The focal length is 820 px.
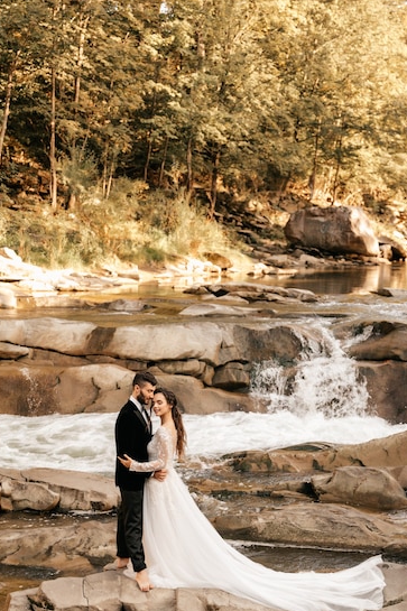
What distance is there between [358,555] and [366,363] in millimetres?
6652

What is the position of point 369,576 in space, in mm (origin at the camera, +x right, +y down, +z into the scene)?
(1246, 2038, 6137)

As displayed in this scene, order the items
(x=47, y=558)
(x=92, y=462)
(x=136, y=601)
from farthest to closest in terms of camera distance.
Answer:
1. (x=92, y=462)
2. (x=47, y=558)
3. (x=136, y=601)

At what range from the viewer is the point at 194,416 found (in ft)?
40.0

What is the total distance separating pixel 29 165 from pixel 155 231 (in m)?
5.76

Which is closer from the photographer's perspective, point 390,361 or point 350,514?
point 350,514

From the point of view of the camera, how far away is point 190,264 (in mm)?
27409

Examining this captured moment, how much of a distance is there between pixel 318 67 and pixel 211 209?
28.1ft

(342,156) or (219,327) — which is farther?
(342,156)

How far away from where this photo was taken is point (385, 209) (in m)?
45.6

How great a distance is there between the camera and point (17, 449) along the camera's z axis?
10.5 m

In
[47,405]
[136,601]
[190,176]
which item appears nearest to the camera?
[136,601]

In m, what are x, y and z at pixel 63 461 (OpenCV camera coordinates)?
(-1.72, 1.91, 10.05)

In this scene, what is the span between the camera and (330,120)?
37902mm

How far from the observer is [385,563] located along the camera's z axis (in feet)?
21.1

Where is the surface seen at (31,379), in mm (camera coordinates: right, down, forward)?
(-2606, 1124, 12472)

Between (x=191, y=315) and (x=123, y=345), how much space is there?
3.12 metres

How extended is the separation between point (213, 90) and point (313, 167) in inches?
348

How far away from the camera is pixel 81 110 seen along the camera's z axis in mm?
27764

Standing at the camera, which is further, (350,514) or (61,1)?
(61,1)

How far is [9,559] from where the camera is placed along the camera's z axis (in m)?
6.68

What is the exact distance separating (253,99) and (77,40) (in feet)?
28.2

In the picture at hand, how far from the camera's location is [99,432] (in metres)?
11.2
